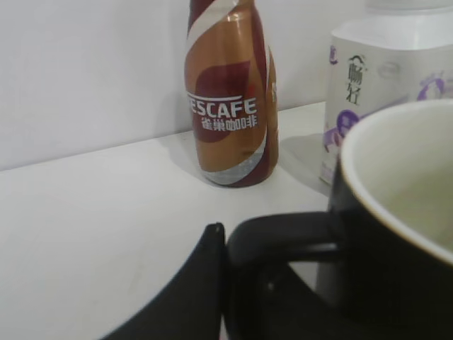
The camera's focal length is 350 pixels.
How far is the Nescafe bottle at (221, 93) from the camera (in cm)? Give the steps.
True size ≈ 5.3 cm
Edge pixels: (187, 95), (275, 90)
Size in the image = sqrt((275 - 187)^2 + (95 - 90)^2) = 88 px
Distance = focal length * true size / size in the image = 350 * 5.3 / 88 = 21.1 cm
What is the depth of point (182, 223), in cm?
20.3
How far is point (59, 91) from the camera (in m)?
0.262
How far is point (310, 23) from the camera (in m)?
0.300
